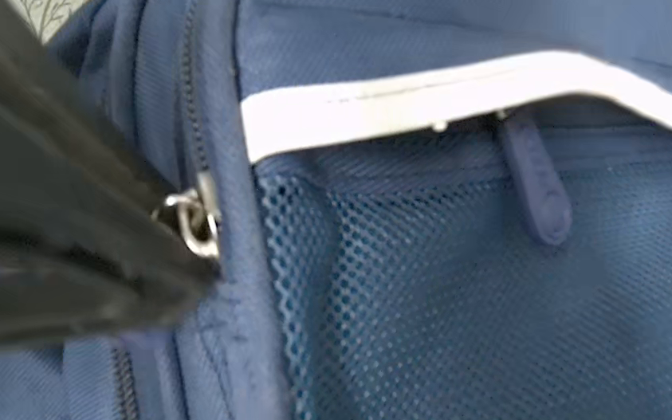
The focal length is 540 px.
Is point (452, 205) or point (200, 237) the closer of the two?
point (200, 237)

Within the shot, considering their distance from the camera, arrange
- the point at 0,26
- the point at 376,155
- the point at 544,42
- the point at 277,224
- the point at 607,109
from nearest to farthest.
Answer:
1. the point at 0,26
2. the point at 277,224
3. the point at 376,155
4. the point at 544,42
5. the point at 607,109

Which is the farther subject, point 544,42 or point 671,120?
point 671,120

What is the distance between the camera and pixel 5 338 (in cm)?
7.5

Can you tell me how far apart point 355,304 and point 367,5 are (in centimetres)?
5.2

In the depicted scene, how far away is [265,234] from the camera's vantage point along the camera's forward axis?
8.0 centimetres

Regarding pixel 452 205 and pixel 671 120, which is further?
pixel 671 120

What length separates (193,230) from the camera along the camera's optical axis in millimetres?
84

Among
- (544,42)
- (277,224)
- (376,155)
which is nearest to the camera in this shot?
(277,224)

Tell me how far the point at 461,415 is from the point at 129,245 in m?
0.072

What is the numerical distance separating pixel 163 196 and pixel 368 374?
46 millimetres

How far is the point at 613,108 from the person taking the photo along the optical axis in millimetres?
151

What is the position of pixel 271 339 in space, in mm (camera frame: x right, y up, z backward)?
(-10, -18, -78)

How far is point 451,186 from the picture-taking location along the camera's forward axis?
0.373 feet

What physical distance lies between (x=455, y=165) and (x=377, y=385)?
4.6 cm

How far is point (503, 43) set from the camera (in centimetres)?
11.5

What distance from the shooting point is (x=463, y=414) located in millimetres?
107

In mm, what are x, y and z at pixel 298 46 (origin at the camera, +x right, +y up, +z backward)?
(-7, 25, -89)

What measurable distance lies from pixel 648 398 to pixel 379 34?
10.6cm

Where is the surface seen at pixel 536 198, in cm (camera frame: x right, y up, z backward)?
(4.4, 0.2, -12.4)

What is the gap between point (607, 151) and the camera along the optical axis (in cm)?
15.1

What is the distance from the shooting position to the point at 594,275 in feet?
0.447

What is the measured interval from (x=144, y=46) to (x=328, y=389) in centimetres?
7.6
